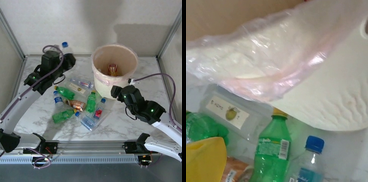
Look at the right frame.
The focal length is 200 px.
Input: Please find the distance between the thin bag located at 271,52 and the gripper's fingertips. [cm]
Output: 5.6cm
